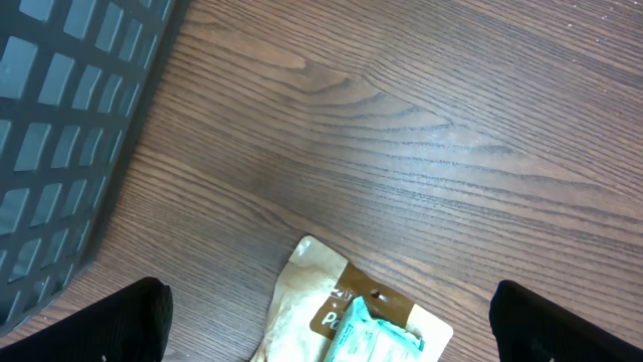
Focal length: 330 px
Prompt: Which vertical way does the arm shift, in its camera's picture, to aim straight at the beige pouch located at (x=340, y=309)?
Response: down

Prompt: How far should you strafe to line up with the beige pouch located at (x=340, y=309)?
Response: 1.3 cm to the right

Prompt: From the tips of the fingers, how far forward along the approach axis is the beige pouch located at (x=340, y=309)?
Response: ~11.8 cm

